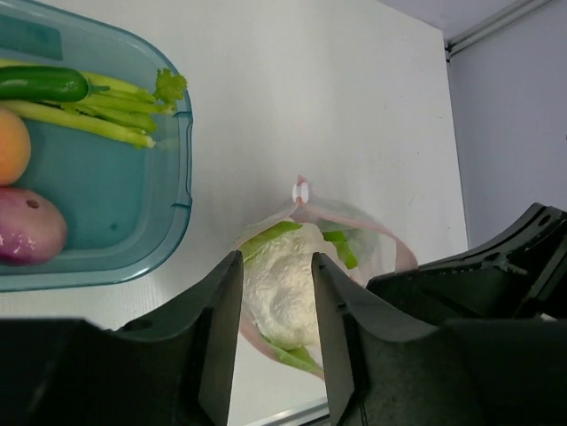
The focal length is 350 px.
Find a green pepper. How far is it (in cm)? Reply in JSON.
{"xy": [38, 83], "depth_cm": 32.3}
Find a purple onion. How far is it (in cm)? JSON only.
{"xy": [32, 224], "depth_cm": 29.5}
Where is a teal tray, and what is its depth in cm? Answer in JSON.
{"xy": [120, 195], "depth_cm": 39.4}
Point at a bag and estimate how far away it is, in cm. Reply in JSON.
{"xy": [278, 246], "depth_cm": 27.9}
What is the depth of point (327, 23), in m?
0.602
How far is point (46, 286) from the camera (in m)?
0.284
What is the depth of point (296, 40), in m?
0.561
